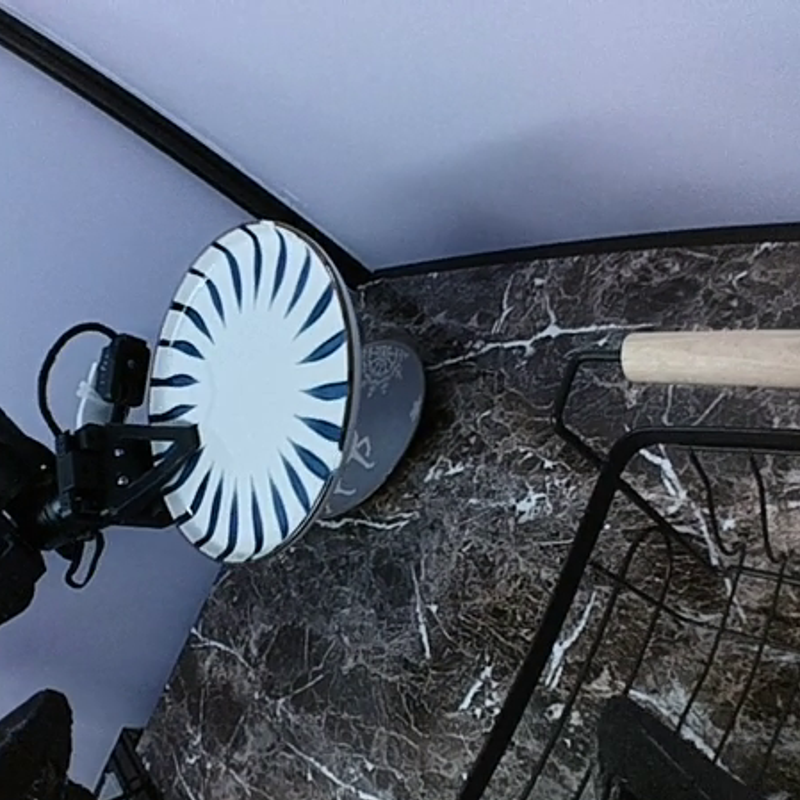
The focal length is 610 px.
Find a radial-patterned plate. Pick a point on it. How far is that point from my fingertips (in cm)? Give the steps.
Where the fingertips would meet: pixel (333, 738), depth ≈ 9.4 cm
Radial-patterned plate: pixel (253, 355), depth ≈ 36.0 cm
Ahead = object depth - fingertip depth = 36.0 - 9.4 = 26.6 cm
Right of the fingertips ≈ -4.6 cm
Down from the fingertips ≈ -9.6 cm
Total distance = sqrt(ahead^2 + right^2 + down^2) = sqrt(26.6^2 + (-4.6)^2 + (-9.6)^2) = 28.7 cm
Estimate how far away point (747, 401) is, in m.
0.340
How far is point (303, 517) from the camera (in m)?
0.315
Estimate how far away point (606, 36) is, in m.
0.321
